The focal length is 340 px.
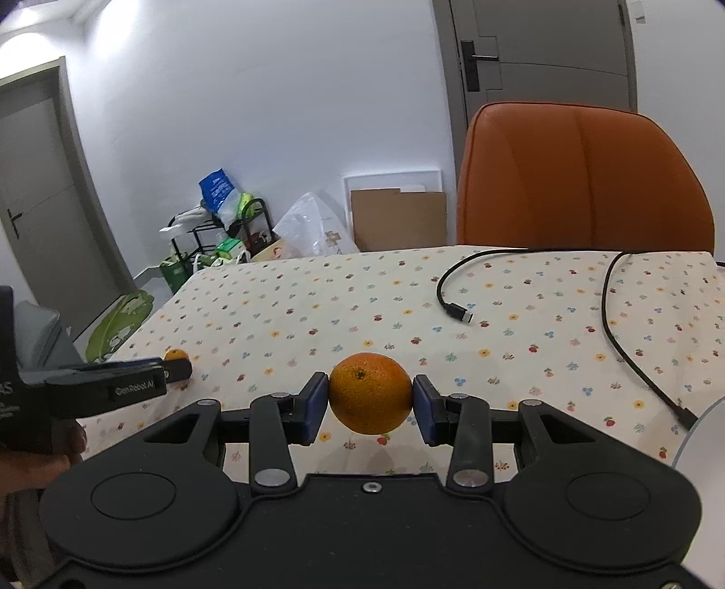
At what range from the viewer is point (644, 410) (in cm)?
15.0

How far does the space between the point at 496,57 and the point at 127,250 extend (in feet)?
8.710

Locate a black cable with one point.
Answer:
(453, 308)

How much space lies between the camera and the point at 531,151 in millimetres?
375

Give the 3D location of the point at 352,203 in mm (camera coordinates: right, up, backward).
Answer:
(-91, 436, -1501)

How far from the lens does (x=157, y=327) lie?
327 millimetres

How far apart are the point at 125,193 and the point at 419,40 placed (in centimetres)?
211.2

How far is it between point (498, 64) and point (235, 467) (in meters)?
1.471

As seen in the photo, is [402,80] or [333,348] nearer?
[333,348]

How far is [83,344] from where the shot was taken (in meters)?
1.701

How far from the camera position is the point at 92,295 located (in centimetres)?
186.7

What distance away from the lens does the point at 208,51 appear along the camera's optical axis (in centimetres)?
122.2

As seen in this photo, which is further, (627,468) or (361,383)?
(361,383)

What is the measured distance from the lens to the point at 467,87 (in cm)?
113.4

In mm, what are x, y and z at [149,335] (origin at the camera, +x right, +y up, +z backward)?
(-245, -40, -313)

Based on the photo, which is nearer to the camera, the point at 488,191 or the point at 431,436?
the point at 431,436

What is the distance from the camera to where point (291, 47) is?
1176 millimetres

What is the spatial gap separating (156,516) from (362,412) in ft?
0.286
